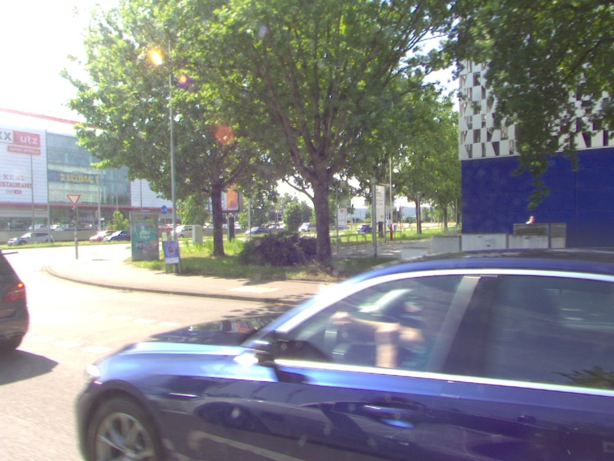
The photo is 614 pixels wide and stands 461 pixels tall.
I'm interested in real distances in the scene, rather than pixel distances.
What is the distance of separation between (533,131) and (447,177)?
42.5 m

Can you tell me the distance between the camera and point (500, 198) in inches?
1017

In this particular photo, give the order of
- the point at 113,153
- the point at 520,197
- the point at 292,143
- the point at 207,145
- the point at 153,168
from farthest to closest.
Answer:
the point at 153,168 → the point at 520,197 → the point at 113,153 → the point at 207,145 → the point at 292,143

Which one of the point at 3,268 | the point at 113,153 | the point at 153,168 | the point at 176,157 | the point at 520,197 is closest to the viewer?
the point at 3,268

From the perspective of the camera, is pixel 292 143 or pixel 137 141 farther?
pixel 137 141

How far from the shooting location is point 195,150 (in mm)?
20150

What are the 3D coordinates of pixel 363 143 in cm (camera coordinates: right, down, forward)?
(210, -311, 1764)

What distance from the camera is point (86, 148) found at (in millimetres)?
23348

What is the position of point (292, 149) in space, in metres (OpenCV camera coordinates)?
(-0.48, -2.60, 15.70)

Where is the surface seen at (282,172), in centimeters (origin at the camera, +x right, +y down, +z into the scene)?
(-154, -346, 2924)

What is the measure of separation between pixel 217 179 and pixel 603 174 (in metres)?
19.6

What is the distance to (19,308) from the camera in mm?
6240

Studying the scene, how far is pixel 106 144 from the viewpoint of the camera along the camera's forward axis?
22.6 meters

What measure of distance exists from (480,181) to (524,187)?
231 cm

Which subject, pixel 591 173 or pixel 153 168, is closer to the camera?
pixel 591 173

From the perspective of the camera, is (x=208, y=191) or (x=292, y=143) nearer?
(x=292, y=143)

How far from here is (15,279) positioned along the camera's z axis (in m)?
6.22

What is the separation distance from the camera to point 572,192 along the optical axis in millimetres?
24021

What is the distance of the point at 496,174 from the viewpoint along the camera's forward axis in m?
25.9

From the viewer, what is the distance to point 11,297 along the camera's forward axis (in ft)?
20.1

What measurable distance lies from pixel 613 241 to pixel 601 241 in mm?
239

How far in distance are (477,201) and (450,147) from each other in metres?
22.2

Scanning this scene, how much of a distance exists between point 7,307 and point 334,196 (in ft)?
94.4
